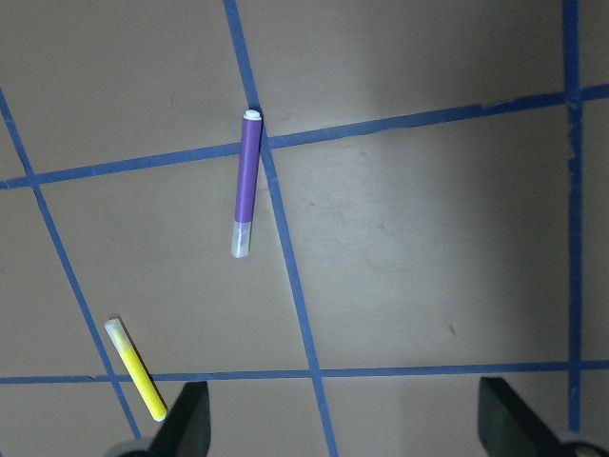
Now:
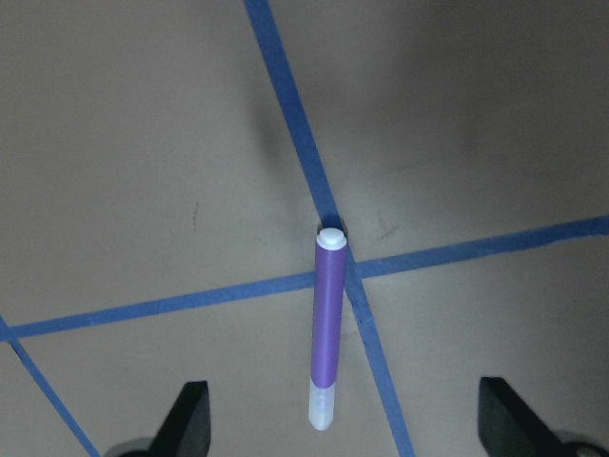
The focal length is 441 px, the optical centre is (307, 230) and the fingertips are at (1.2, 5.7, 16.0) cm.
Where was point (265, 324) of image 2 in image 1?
[209, 179]
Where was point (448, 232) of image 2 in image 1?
[323, 120]
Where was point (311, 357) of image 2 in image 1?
[235, 203]
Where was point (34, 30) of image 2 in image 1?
out of view
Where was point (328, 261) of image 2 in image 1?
[248, 127]
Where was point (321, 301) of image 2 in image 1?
[242, 156]
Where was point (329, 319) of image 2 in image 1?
[247, 169]
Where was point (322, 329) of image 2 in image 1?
[242, 176]
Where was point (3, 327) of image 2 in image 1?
[30, 173]
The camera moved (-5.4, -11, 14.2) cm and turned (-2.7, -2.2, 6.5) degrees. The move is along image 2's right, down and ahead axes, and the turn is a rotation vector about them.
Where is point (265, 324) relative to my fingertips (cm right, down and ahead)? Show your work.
Match in image 1: (209, 179)
Lens distortion: small
With the camera's turn undone = (209, 179) rotated by (2.7, 2.2, -6.5) degrees = (220, 169)
Parallax in y = 169 - 324 = -155 px
Pixels from centre = 169 - 230 = -61 px
Depth = (focal length × move down - pixels from centre × move ahead) / parallax = (441 × (-11) - (-61) × 14.2) / (-155) = (-4851 - (-866.2)) / (-155) = -3984.8 / (-155) = 25.7 cm
Right of the camera = (x - centre x) × depth / focal length = (265 - 307) × 25.7 / 441 = -2.4 cm
Down from the camera = (y - centre y) × depth / focal length = (324 - 230) × 25.7 / 441 = 5.5 cm
Offset = (right, down, depth) - fingertips = (-2.4, 5.5, 25.7) - (1.2, 5.7, 16.0) = (-3.6, -0.2, 9.7) cm
Between the fingers? no
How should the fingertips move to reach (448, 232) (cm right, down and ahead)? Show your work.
Match in image 1: (323, 120)
Lens distortion: small
With the camera's turn undone = (323, 120) rotated by (2.7, 2.2, -6.5) degrees = (326, 95)
Parallax in y = 95 - 232 = -137 px
Pixels from centre = 95 - 230 = -135 px
Depth = (focal length × move down - pixels from centre × move ahead) / parallax = (441 × (-11) - (-135) × 14.2) / (-137) = (-4851 - (-1917)) / (-137) = -2934 / (-137) = 21.4 cm
Right of the camera = (x - centre x) × depth / focal length = (448 - 307) × 21.4 / 441 = 6.8 cm
Down from the camera = (y - centre y) × depth / focal length = (232 - 230) × 21.4 / 441 = 0.1 cm
Offset = (right, down, depth) - fingertips = (6.8, 0.1, 21.4) - (1.2, 5.7, 16.0) = (5.6, -5.6, 5.4) cm
Between the fingers? no
